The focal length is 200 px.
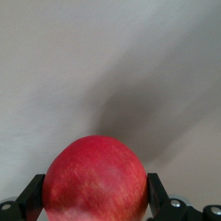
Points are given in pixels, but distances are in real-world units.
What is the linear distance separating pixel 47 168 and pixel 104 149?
118mm

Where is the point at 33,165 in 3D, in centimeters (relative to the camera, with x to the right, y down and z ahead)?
(-8.6, 6.2, 22.2)

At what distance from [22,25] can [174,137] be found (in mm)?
183

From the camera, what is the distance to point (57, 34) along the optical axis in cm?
18.2

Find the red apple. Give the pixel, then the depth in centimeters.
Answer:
(96, 183), 11.9 centimeters

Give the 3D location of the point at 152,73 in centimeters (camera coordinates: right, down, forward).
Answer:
(4.0, -3.5, 18.7)

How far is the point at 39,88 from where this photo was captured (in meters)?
0.197

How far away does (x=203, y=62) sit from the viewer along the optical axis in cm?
18.2

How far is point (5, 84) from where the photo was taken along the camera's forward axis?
198 millimetres

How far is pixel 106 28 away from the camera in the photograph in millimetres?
178

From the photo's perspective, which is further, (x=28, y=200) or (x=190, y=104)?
(x=190, y=104)

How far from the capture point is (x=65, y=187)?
0.396ft

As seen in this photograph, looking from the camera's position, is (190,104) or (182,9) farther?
(190,104)

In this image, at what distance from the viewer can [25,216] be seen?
11.5cm

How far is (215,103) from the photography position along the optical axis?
0.629 ft

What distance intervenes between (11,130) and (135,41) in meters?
0.157

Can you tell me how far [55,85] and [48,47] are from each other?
0.036m

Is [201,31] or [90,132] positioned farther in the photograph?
[90,132]
